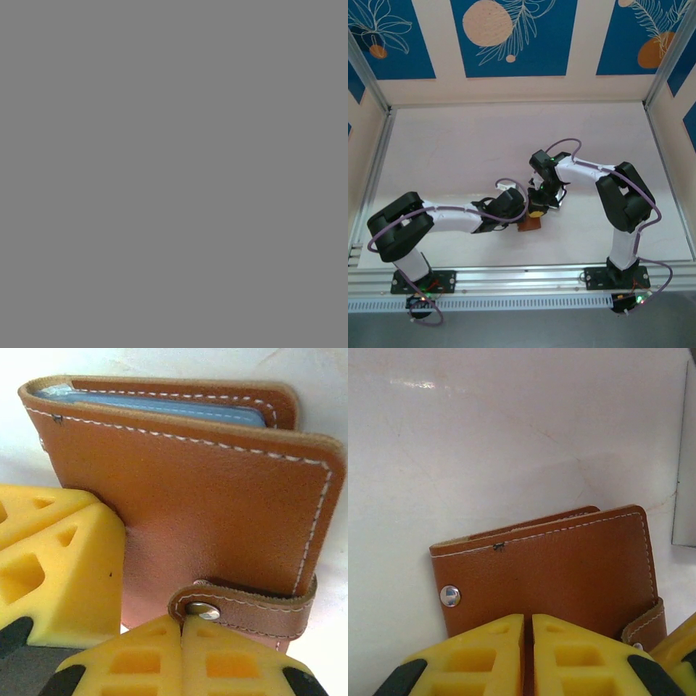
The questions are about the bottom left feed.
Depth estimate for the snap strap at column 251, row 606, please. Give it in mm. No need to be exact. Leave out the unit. 80
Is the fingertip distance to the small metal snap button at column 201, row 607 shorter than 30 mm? Yes
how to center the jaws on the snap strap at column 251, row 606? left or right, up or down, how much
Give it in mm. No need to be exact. right by 17 and up by 16
